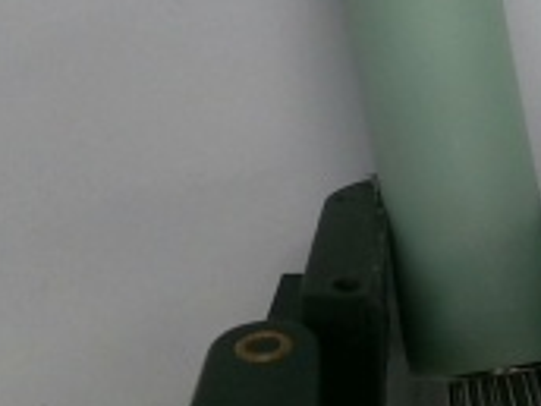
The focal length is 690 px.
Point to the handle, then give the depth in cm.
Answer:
(445, 89), 7.9 cm

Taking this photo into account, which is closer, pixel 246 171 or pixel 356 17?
pixel 356 17

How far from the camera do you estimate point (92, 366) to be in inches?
4.47

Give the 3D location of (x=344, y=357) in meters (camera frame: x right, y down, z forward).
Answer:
(0.008, 0.016, 0.072)

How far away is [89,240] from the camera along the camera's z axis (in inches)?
4.57

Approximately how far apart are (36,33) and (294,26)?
1.67 inches

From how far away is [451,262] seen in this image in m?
0.077

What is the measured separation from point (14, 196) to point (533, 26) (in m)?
0.090

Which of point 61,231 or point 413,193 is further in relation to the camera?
point 61,231

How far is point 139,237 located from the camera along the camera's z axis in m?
0.115

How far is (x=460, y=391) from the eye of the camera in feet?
0.257

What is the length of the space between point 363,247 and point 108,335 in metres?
0.053

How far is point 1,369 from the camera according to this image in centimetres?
11.5

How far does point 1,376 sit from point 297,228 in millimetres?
51

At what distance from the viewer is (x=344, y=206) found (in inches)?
3.47

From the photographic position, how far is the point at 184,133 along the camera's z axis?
11.6 cm

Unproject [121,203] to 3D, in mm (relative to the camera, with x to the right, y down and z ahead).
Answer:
(-23, 0, 116)

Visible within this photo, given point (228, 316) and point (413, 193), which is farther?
point (228, 316)
